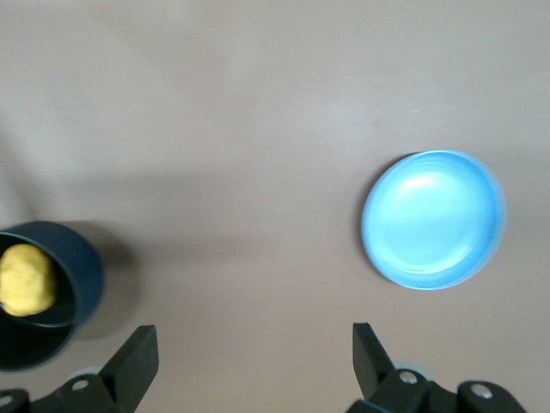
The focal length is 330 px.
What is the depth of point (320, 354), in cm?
50.6
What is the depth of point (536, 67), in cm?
45.4
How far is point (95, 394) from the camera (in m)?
0.10
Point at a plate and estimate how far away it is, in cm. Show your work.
Location: (434, 217)
Opposite edges: (362, 220), (504, 220)
Size in the image = 504 - 362 = 142 px
Real size ≈ 20.2 cm
Distance from the camera = focal length · real size / size in the image = 330 · 20.2 / 142 = 46.9 cm
